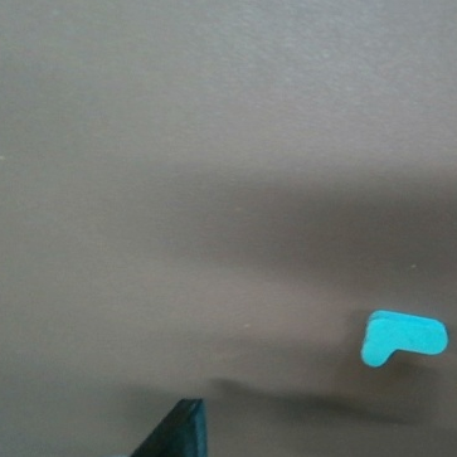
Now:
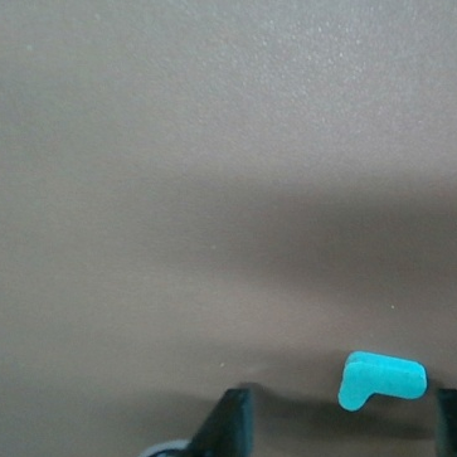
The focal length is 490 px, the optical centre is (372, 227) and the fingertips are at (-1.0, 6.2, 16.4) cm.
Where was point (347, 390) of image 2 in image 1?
[370, 347]
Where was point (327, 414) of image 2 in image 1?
[352, 370]
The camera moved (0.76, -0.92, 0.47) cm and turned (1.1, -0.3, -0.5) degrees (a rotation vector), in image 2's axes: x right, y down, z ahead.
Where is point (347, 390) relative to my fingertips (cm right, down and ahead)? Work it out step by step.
Same point in image 1: (370, 347)
Lens distortion: small
Corrected for the turn = (370, 347) rotated by (-1.1, 0.3, 0.5) degrees = (371, 357)
Parallax in y = 357 - 390 = -33 px
Pixels from centre = 357 - 227 = 130 px
Depth = (focal length × move down - pixels from centre × move ahead) / parallax = (490 × (-0.92) - 130 × 0.47) / (-33) = (-450.8 - 61.1) / (-33) = -511.9 / (-33) = 15.5 cm
Right of the camera = (x - centre x) × depth / focal length = (347 - 372) × 15.5 / 490 = -0.8 cm
Down from the camera = (y - centre y) × depth / focal length = (390 - 227) × 15.5 / 490 = 5.2 cm
From the fingertips = (right, down, depth) - fingertips = (-0.8, 5.2, 15.5) - (-1.0, 6.2, 16.4) = (0.2, -1.0, -0.9) cm
Between the fingers? maybe
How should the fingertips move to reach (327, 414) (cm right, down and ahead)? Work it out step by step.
Same point in image 1: (352, 370)
Lens distortion: small
Corrected for the turn = (352, 370) rotated by (-1.1, 0.3, 0.5) degrees = (353, 380)
Parallax in y = 380 - 414 = -34 px
Pixels from centre = 380 - 227 = 153 px
Depth = (focal length × move down - pixels from centre × move ahead) / parallax = (490 × (-0.92) - 153 × 0.47) / (-34) = (-450.8 - 71.91) / (-34) = -522.71 / (-34) = 15.4 cm
Right of the camera = (x - centre x) × depth / focal length = (327 - 372) × 15.4 / 490 = -1.4 cm
Down from the camera = (y - centre y) × depth / focal length = (414 - 227) × 15.4 / 490 = 5.9 cm
From the fingertips = (right, down, depth) - fingertips = (-1.4, 5.9, 15.4) - (-1.0, 6.2, 16.4) = (-0.4, -0.3, -1.0) cm
Between the fingers? yes
